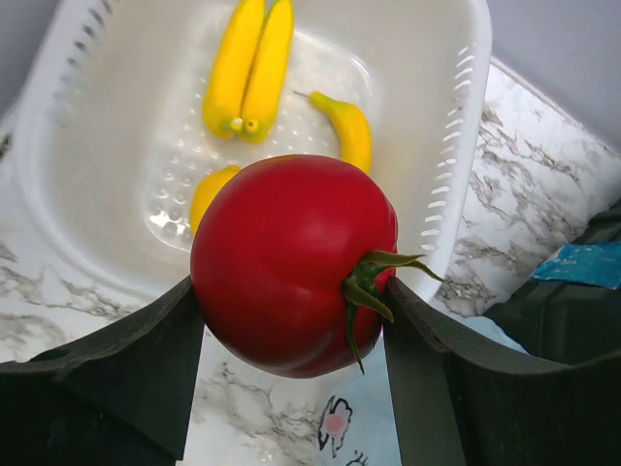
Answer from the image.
The estimated depth of point (x=603, y=227) from the camera is 48.1 cm.
The estimated depth of the white basket @ (x=476, y=116) from the camera is 30.2 cm.
The estimated depth of point (x=381, y=387) from the camera is 30.2 cm.
The estimated depth of point (x=343, y=202) from the camera is 11.7 cm.
The estimated depth of the round red fruit @ (x=291, y=262) from the camera is 10.9 cm.
The estimated depth of the curved yellow banana @ (x=345, y=126) from the camera is 39.6 cm.
In camera coordinates, point (x=1, y=244) has a depth of 32.5 cm.
Point (x=327, y=223) is at a depth of 11.2 cm.
